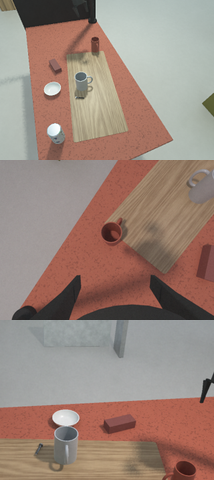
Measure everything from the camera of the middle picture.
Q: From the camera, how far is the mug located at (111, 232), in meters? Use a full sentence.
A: The camera is separated from the mug located at (111, 232) by 0.414 meters.
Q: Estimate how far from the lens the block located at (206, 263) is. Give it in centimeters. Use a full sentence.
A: The camera sees the block located at (206, 263) at a depth of 34.5 centimeters.
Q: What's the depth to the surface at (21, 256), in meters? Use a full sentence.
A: The camera sees the surface at (21, 256) at a depth of 1.113 meters.
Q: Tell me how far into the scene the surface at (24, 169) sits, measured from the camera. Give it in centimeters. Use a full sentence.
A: The distance between the lens and the surface at (24, 169) is 127.7 centimeters.
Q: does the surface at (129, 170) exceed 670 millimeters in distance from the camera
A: no
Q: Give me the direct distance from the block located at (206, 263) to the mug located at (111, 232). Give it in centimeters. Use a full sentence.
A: The real-world distance between the block located at (206, 263) and the mug located at (111, 232) is approximately 34.3 centimeters.
